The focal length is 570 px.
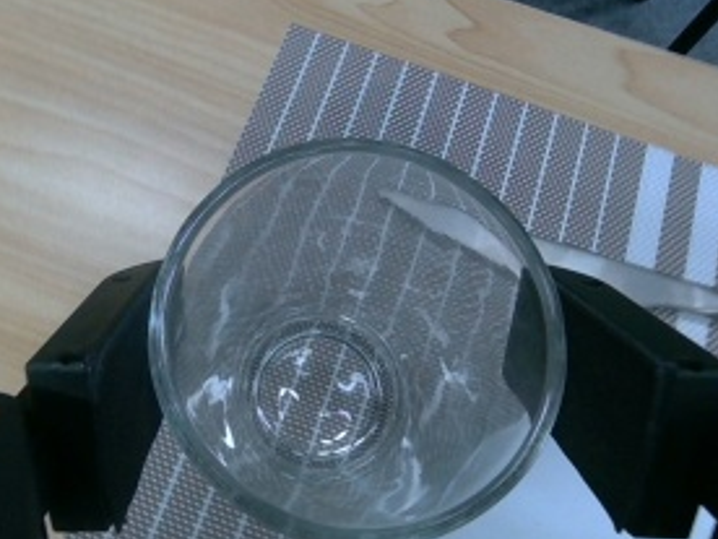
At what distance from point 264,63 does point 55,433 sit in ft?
0.623

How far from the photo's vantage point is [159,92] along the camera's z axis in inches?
8.45

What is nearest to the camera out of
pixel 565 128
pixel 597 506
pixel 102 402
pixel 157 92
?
pixel 102 402

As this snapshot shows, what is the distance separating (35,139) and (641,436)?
0.699ft

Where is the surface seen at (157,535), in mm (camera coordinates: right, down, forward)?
(-63, 83, 170)

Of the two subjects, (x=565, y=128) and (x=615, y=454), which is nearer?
(x=615, y=454)

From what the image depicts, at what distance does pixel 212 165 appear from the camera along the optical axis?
209 millimetres

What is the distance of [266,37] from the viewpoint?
22.9 centimetres

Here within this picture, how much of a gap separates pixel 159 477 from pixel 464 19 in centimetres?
21.6

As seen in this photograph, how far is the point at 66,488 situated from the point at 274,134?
0.555 feet

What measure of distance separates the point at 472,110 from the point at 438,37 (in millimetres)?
36

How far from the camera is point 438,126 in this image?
22.9cm

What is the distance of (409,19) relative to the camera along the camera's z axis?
243 mm

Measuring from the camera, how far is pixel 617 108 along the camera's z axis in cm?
24.6

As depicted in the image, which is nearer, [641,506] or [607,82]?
[641,506]

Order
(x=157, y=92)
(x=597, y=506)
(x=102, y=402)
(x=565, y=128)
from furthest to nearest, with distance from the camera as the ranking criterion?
(x=565, y=128)
(x=157, y=92)
(x=597, y=506)
(x=102, y=402)

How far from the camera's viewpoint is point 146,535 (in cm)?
16.9

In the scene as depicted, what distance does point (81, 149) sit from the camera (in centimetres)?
20.3

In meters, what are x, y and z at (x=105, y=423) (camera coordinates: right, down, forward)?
(-0.032, 0.020, 0.068)

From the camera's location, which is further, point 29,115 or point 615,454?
point 29,115

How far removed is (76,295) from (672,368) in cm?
17.7

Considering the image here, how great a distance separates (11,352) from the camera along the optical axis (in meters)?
0.178

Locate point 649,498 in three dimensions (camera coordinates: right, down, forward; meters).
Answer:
(0.037, 0.029, 0.076)
